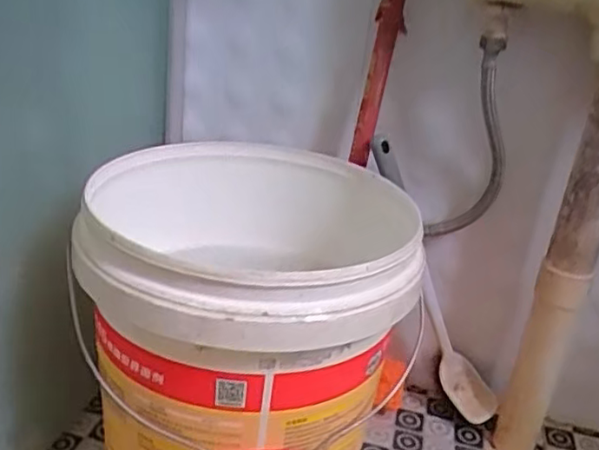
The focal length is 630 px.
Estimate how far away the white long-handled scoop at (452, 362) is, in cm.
74.5
